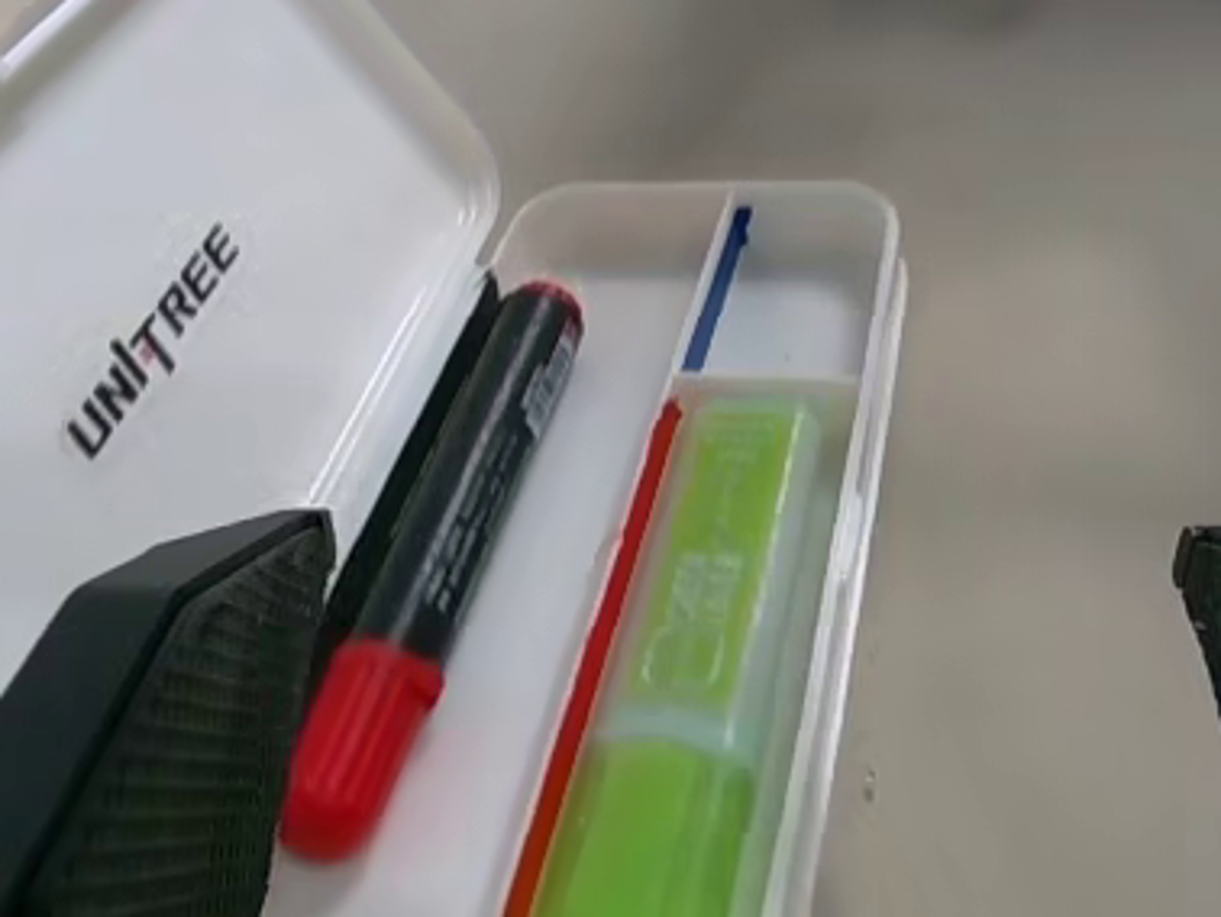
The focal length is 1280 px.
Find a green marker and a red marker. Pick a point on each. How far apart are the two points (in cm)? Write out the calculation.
Green marker: at (689, 702), depth ≈ 19.7 cm
Red marker: at (440, 550), depth ≈ 22.6 cm
Difference across the image ≈ 4.9 cm
Depth difference = 22.6 − 19.7 = 2.9 cm
Distance = √(difference across the image² + depth difference²) = √(4.9² + 2.9²) = 5.7 cm
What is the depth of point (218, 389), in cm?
22.1
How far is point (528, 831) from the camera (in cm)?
19.6
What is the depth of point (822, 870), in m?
0.19
